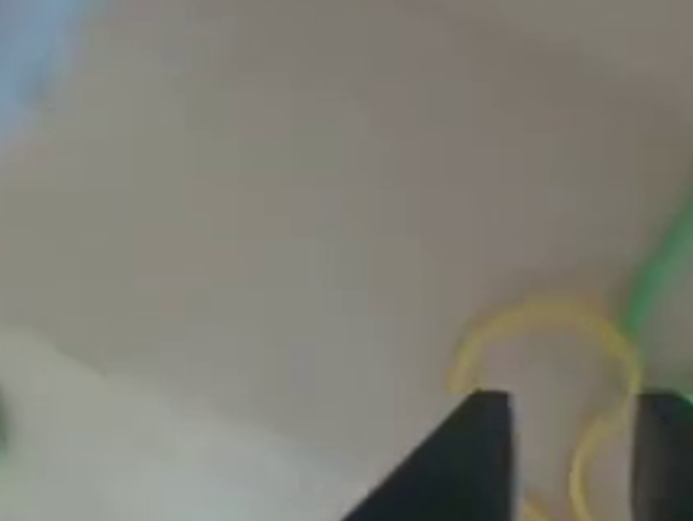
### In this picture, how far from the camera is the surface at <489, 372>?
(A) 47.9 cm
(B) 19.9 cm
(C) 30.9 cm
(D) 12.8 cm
B

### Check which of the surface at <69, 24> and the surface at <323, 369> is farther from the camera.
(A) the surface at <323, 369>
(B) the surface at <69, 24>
A

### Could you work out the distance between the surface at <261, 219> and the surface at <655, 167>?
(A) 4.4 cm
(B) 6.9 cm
B

